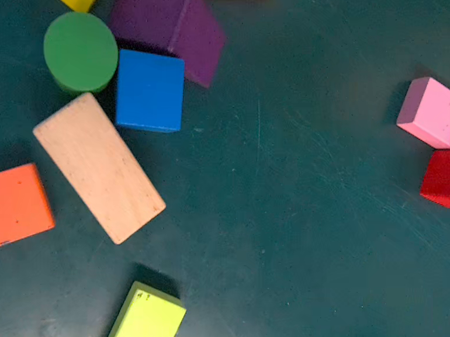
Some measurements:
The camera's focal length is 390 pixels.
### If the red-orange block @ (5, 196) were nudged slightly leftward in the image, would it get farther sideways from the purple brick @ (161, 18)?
Yes

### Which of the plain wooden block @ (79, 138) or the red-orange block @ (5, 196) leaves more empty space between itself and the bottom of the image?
The plain wooden block

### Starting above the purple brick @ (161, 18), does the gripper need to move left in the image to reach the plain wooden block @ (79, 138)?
Yes

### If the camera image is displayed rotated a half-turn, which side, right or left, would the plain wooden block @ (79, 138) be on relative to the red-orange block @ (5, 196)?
Left

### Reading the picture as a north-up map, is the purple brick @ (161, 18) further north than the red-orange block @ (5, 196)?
Yes

